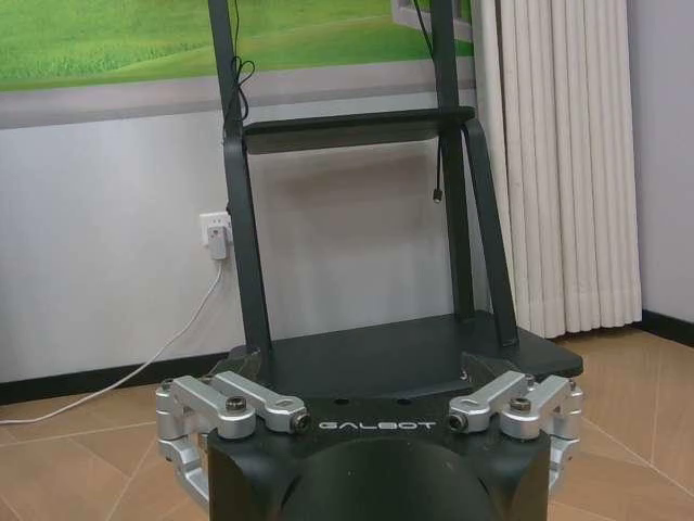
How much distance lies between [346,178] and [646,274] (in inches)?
32.66

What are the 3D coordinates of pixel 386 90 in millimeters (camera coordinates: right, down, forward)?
(117, -457, 1118)

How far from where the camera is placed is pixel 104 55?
3.362 feet

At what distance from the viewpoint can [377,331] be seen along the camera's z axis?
109.3 cm

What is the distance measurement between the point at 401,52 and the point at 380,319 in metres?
0.718

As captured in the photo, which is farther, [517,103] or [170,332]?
[170,332]

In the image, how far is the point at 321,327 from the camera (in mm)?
1166

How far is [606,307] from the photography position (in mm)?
1092

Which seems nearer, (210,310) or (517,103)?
(517,103)

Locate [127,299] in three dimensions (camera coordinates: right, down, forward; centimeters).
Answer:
(-56.2, 9.3, 110.4)

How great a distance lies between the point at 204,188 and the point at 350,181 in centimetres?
38.2

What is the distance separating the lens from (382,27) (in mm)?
1095

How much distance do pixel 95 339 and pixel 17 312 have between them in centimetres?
20.0

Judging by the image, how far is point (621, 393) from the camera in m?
0.825

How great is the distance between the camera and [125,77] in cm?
103.7

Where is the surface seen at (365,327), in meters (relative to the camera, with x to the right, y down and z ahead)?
(0.064, 0.171, 1.137)

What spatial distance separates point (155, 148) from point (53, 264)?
395 mm

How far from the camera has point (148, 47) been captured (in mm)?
1034

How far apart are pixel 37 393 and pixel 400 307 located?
988mm

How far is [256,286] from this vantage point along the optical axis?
0.832 meters
